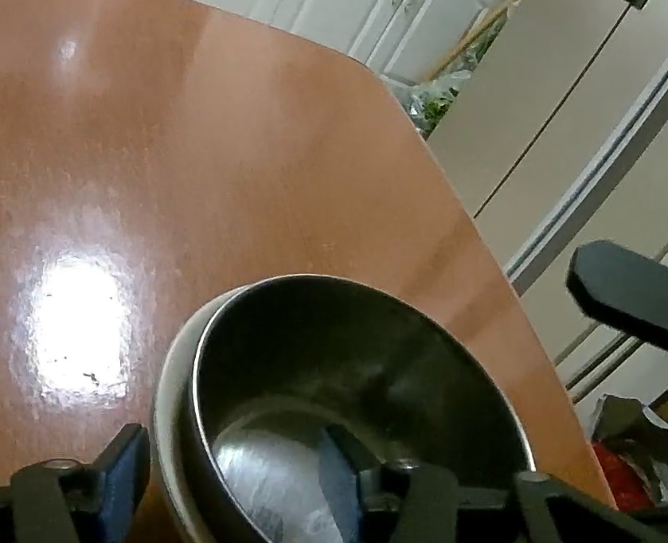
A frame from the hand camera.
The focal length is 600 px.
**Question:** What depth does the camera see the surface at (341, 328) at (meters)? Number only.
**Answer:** 0.199

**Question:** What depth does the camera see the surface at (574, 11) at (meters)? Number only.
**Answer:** 1.274

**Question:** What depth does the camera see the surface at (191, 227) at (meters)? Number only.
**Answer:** 0.274

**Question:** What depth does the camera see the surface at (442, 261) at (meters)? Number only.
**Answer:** 0.371

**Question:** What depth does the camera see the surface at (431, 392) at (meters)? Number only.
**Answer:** 0.202

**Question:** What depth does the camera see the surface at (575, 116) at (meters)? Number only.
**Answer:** 1.257

